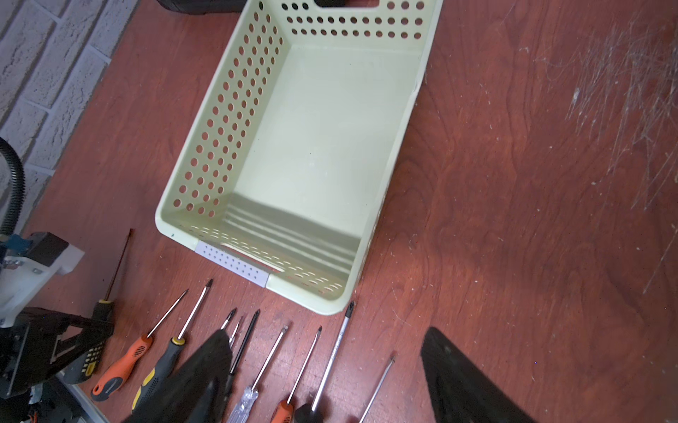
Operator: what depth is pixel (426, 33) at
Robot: The depth is 25.2 centimeters.
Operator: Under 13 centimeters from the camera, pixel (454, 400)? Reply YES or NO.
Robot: YES
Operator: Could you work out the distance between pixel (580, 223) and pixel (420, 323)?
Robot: Best guess: 15.8 centimeters.
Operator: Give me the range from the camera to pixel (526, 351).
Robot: Somewhere near 19.5 centimeters.
